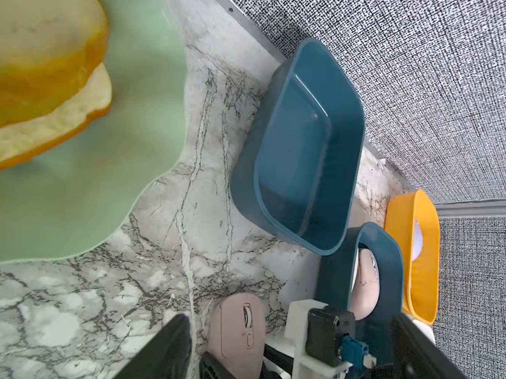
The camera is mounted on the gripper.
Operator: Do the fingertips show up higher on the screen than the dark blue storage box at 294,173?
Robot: no
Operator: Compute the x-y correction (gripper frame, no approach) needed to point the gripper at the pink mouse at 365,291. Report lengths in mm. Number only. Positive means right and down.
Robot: 126, 237
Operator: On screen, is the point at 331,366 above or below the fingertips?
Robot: below
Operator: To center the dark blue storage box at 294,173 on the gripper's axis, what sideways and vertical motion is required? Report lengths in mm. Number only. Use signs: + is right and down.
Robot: 14, 68
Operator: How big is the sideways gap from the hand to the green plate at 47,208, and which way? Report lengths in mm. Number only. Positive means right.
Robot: -148
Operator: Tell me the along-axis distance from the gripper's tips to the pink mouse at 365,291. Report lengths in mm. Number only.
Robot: 221
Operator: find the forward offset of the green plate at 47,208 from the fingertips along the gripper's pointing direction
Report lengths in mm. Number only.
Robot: 73
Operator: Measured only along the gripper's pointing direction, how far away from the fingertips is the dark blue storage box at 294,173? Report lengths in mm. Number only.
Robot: 266
